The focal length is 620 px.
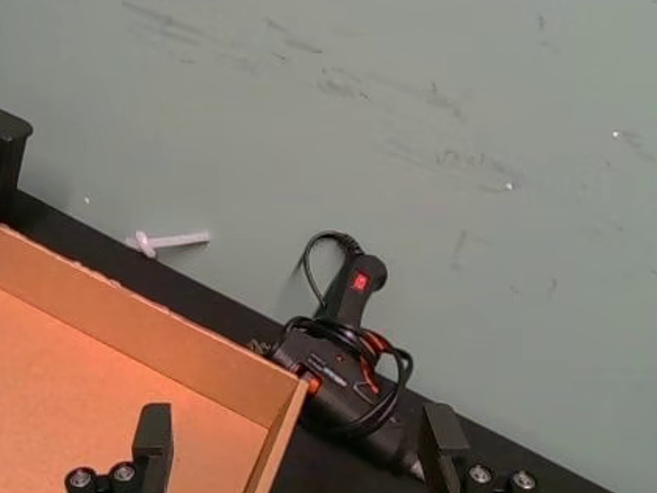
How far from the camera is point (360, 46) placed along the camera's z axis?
36.2 cm

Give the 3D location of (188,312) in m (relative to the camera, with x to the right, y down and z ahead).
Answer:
(-0.093, 0.044, 0.404)

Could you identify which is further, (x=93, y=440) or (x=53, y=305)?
(x=53, y=305)

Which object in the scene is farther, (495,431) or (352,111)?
(495,431)

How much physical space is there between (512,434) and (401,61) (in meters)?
0.26

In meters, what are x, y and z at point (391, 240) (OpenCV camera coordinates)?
(0.040, -0.004, 0.402)

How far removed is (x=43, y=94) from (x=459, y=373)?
35.1 centimetres

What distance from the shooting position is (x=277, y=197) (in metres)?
0.41

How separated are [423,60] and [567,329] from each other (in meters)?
0.19

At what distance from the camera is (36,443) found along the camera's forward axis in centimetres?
27.0

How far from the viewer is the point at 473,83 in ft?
1.17

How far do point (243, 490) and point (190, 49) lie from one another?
265mm

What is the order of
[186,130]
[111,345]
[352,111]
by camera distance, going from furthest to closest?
[186,130] > [352,111] > [111,345]

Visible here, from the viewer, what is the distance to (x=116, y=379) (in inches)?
12.78

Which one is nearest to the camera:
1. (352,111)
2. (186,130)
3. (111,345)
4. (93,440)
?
(93,440)

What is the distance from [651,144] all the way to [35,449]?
1.146 ft

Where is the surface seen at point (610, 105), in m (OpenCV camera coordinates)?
(0.152, -0.076, 0.345)

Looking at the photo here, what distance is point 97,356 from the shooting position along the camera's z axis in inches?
13.15

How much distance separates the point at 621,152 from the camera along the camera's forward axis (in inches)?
13.87

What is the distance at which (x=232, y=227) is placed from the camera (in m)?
0.42

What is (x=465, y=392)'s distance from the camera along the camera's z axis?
428 mm

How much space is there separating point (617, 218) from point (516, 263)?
61mm

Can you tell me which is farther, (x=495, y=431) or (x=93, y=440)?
(x=495, y=431)
